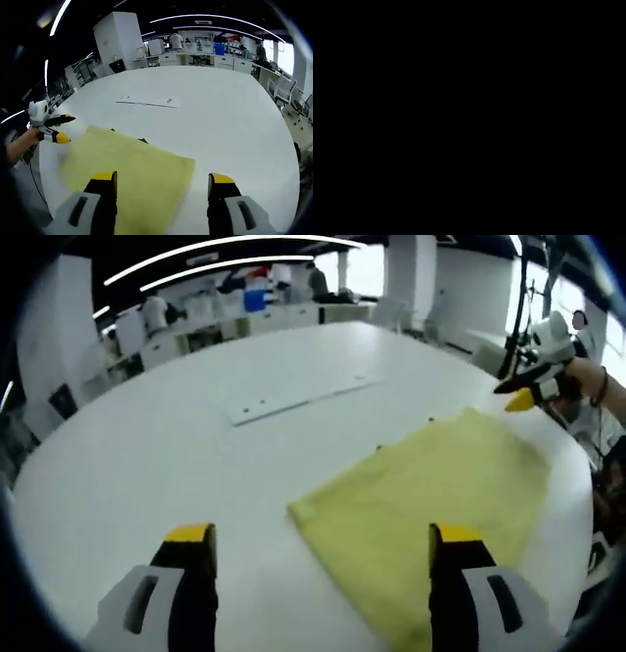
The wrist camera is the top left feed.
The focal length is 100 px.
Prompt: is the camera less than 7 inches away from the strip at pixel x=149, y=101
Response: No.

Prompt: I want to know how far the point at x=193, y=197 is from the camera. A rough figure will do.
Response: 5 inches.

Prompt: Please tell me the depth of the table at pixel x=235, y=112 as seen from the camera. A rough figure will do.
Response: 10 inches.

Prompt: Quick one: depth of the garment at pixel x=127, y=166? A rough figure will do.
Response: 8 inches.

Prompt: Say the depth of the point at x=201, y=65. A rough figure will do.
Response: 134 inches.

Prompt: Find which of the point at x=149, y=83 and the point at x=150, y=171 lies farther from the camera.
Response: The point at x=149, y=83.

